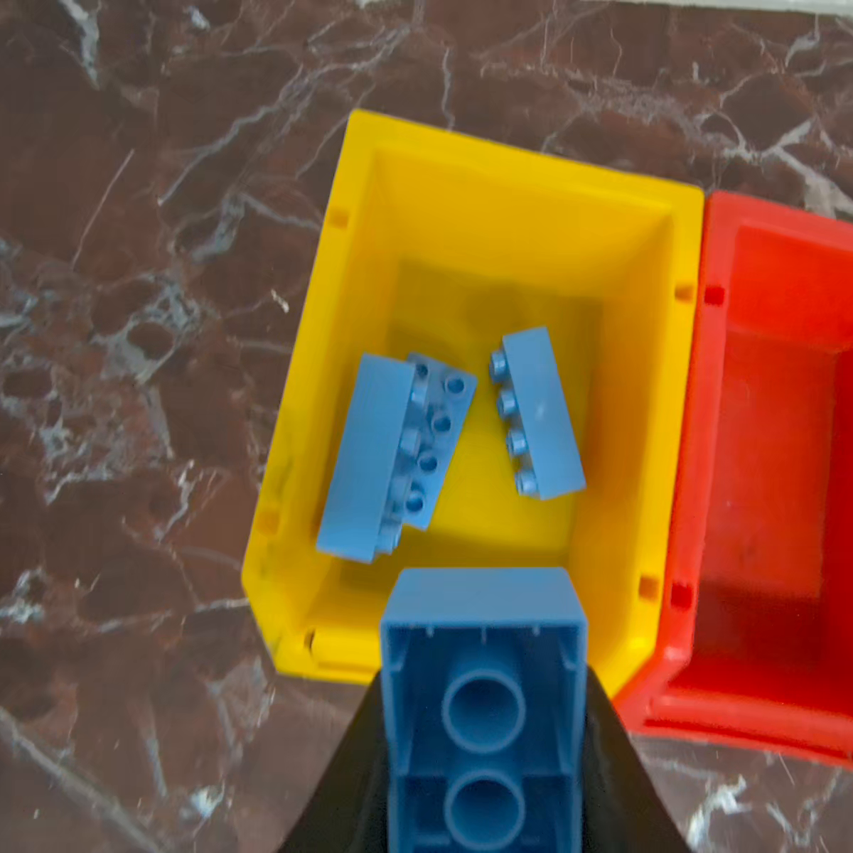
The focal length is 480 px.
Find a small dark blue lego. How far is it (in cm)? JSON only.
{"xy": [411, 398], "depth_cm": 16.6}
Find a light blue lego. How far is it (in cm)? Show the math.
Pixel: (482, 632)
Edge pixels: (384, 710), (583, 710)
Span in the image = 583 - 384 = 199 px
Actual span ≈ 3.0 cm
Depth = focal length * actual span / span in the image = 480 * 3.0 / 199 = 7.2 cm
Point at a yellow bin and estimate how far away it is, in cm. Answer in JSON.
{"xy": [477, 241], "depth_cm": 20.0}
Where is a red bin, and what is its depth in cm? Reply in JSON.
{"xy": [846, 644], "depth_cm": 20.6}
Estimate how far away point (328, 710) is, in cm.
20.6
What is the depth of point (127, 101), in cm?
23.0
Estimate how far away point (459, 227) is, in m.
0.193
